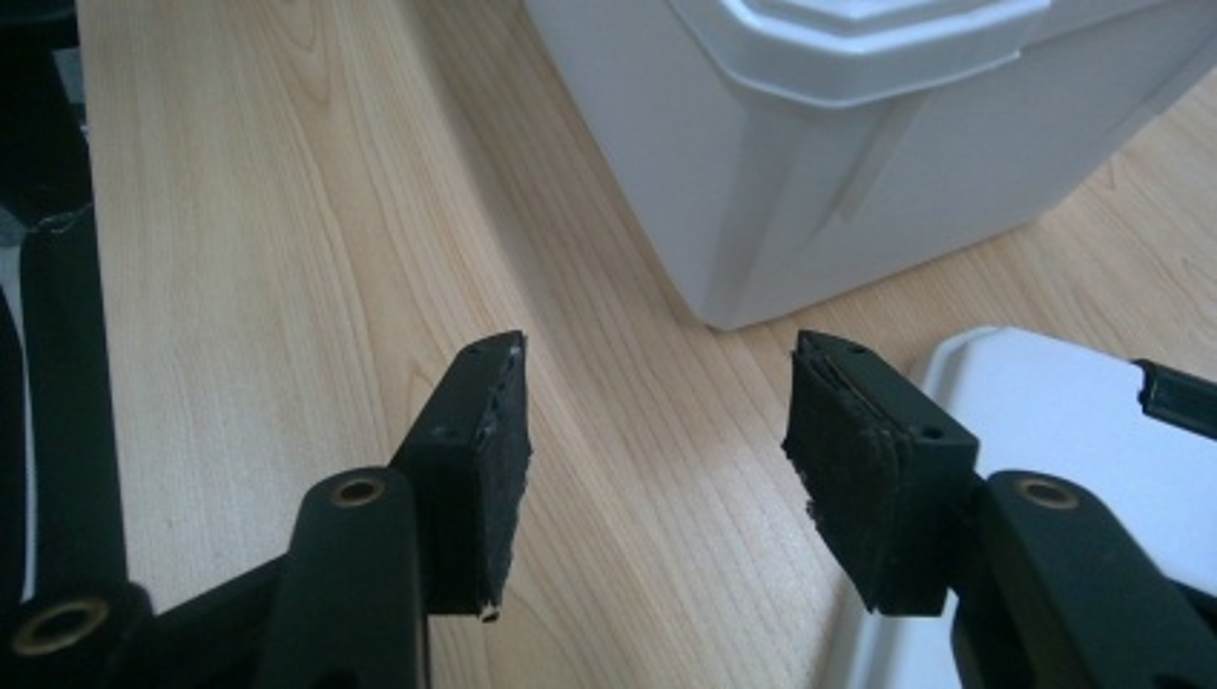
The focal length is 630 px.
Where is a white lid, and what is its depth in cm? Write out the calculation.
Location: (833, 53)
Endpoints: (710, 54), (1017, 54)
Apparent size = 1017 − 710 = 307 px
Actual size ≈ 5.4 cm
Distance = focal length × actual size ÷ apparent size = 630 × 5.4 ÷ 307 = 11.1 cm
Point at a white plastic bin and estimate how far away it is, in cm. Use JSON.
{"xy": [833, 136], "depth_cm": 12.5}
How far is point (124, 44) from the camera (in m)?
0.295
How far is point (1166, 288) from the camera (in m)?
0.231
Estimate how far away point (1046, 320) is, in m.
0.225
